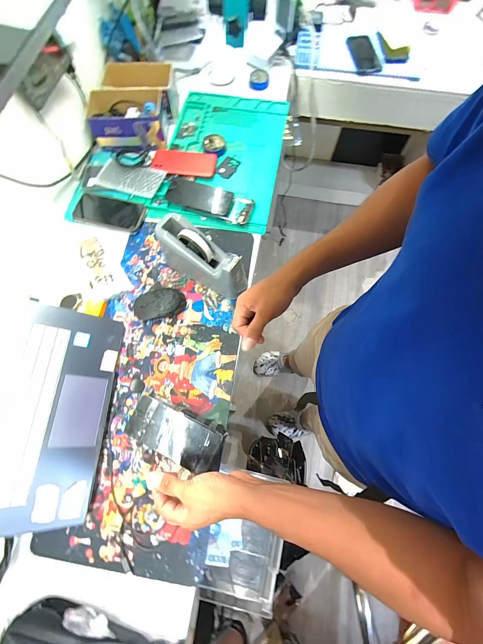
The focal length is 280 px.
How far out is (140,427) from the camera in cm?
47.8

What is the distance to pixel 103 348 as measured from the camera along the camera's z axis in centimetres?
55.1

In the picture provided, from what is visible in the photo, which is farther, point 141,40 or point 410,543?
point 141,40

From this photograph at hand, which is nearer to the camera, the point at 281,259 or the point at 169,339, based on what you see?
the point at 169,339

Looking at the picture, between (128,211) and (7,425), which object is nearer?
(7,425)

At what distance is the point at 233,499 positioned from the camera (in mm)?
343

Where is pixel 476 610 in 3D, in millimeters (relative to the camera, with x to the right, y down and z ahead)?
(203, 249, 240)

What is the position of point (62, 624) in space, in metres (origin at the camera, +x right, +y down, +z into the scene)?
(-0.260, 0.441, 0.406)

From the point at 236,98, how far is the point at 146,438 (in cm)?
93.1

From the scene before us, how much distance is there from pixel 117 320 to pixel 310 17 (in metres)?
1.10

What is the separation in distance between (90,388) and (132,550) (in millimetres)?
283

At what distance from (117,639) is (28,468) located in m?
0.28

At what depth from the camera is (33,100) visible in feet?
1.78

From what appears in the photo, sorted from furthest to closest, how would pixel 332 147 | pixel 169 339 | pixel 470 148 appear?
pixel 332 147
pixel 169 339
pixel 470 148

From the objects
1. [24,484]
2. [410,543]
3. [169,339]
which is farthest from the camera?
[169,339]

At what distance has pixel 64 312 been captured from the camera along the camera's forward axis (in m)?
0.52

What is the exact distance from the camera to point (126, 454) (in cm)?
51.8

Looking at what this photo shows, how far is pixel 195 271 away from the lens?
63.1 centimetres

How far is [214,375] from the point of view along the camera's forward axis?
1.839 feet

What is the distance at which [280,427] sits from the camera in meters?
1.20

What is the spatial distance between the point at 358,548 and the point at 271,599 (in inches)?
18.59

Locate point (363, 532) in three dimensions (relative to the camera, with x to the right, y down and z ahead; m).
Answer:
(0.129, 0.223, 0.295)

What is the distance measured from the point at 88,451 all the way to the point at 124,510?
0.12 meters
